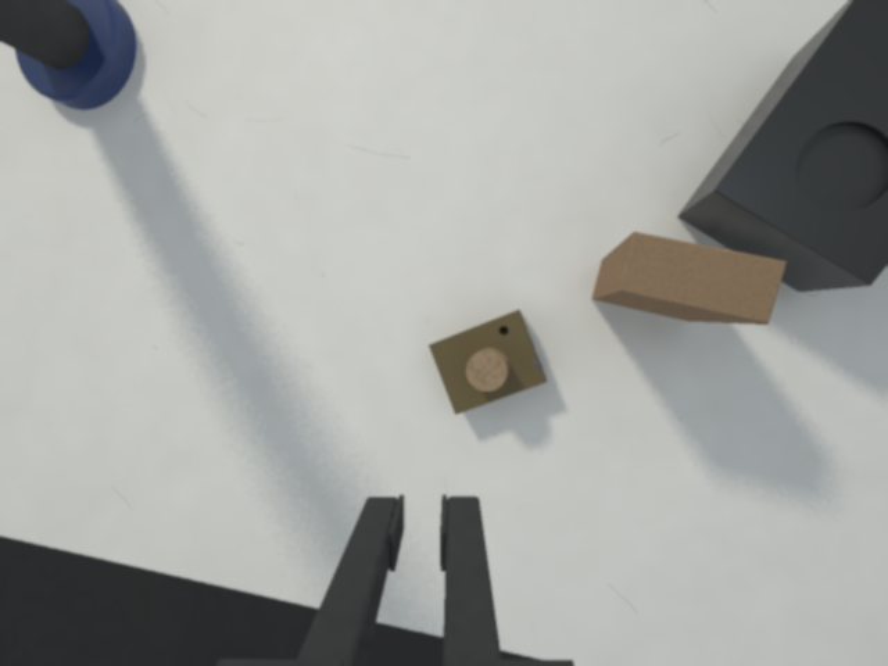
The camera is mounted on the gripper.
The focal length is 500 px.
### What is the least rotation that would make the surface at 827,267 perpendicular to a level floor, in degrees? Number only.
2

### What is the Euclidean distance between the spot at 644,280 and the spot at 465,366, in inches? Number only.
5.2

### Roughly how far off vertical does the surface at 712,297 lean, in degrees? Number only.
90

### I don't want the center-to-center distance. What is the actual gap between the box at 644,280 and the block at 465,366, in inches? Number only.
1.7

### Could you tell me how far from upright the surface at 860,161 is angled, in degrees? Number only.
90

